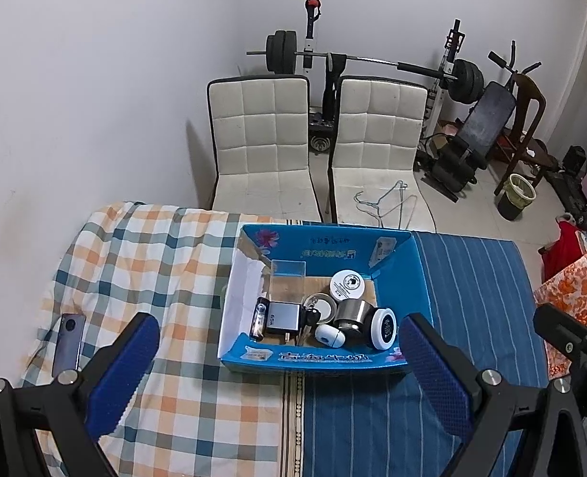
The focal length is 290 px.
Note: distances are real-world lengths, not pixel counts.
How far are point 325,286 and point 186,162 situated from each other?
940 mm

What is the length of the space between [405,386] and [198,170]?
129.7cm

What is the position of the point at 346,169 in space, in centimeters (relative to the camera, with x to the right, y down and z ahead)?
(23.6, -30.3, 125.6)

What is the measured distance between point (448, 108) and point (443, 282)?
211.9cm

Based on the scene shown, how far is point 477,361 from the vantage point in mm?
482

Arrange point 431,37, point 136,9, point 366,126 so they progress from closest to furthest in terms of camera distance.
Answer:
point 136,9 → point 366,126 → point 431,37

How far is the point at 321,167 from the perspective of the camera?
1.877 metres

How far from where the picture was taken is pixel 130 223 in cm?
63.0

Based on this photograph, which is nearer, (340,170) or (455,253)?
(455,253)

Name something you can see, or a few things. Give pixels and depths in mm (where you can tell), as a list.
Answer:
- clear plastic case (285, 277)
- phone (68, 343): 452 mm
- white round tin (347, 283): 542 mm
- blue cardboard box (399, 258): 541 mm
- metal cup (349, 312): 486 mm
- black-and-white jar (382, 327): 456 mm

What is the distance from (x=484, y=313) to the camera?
0.547m

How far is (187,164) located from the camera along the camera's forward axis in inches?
48.26

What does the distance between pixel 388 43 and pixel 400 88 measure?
116.2 centimetres

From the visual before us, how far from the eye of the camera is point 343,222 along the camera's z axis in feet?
3.502

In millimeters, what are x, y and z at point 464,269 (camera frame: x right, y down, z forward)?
(412, 76, 615)

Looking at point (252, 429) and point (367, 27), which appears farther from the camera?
point (367, 27)

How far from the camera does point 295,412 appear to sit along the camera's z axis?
17.12 inches

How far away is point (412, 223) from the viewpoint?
108.2cm
